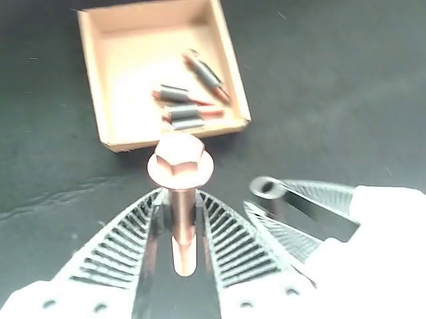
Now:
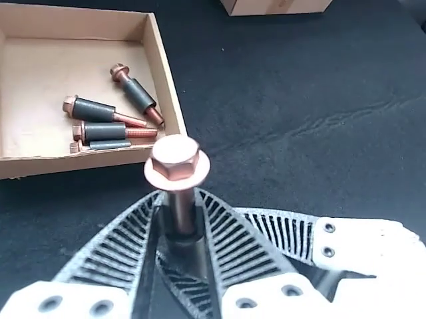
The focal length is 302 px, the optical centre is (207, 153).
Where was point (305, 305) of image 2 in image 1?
on the gripper
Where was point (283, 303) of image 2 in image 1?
on the gripper
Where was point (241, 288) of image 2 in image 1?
on the gripper
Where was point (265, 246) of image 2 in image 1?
on the gripper
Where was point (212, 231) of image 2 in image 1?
on the gripper
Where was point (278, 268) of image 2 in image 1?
on the gripper
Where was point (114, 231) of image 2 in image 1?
on the gripper
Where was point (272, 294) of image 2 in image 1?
on the gripper
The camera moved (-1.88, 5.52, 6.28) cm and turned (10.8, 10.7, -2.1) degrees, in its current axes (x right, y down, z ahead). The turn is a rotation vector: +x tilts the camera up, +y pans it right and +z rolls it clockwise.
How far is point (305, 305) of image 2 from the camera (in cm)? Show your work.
In image 1: it moves with the camera, so can't triangulate
Depth by eye ≈ 7.2 cm
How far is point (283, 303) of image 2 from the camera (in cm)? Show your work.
In image 1: it moves with the camera, so can't triangulate
Depth by eye ≈ 7.2 cm
